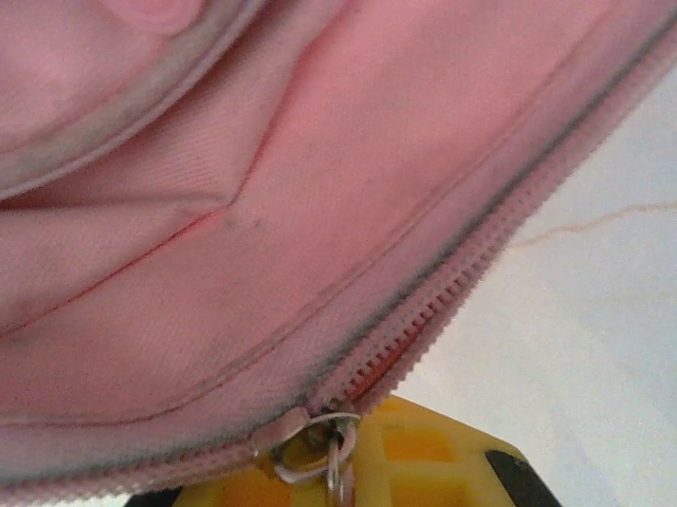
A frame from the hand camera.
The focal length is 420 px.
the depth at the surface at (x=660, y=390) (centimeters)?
Roughly 17.8 cm from the viewpoint.
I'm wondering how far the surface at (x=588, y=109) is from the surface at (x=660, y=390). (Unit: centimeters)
I'd say 14.2 cm.
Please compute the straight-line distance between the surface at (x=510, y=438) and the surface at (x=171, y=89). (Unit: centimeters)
Approximately 19.7 cm.
